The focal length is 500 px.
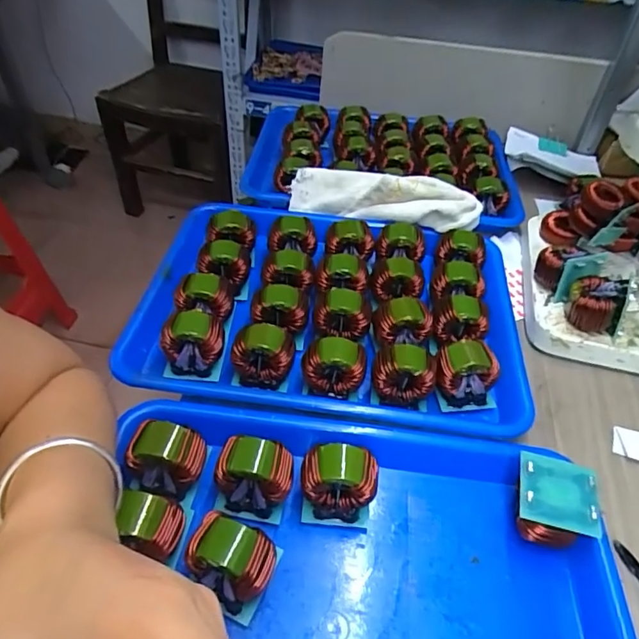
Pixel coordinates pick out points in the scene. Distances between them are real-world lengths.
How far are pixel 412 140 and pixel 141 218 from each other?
1.593m

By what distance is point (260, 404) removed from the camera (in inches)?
14.66

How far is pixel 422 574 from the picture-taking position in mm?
316

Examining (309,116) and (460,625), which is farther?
(309,116)

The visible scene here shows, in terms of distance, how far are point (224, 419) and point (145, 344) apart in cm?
11.1

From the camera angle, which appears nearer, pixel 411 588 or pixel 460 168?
pixel 411 588

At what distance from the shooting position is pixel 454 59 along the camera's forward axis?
701 millimetres

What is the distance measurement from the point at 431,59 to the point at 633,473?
0.595 m

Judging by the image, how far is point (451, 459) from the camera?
36.0cm

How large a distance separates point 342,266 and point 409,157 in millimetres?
238

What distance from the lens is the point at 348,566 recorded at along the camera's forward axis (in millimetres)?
316

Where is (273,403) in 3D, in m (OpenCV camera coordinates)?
(-0.035, 0.063, 0.372)

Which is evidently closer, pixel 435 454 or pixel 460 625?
pixel 460 625

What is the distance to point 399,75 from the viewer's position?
2.528 ft

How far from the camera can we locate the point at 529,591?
1.015 feet

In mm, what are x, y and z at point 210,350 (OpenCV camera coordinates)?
(-86, 24, 392)

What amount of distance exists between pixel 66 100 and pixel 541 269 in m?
2.239

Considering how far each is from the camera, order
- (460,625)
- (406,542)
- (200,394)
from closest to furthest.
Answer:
(460,625), (406,542), (200,394)

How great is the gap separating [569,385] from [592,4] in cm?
110.1

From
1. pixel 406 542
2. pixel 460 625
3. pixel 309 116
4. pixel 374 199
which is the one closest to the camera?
pixel 460 625

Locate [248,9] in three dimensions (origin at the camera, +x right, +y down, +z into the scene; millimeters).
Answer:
(-230, -1006, 1618)

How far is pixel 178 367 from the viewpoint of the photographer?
1.325ft

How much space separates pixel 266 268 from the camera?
1.497 feet
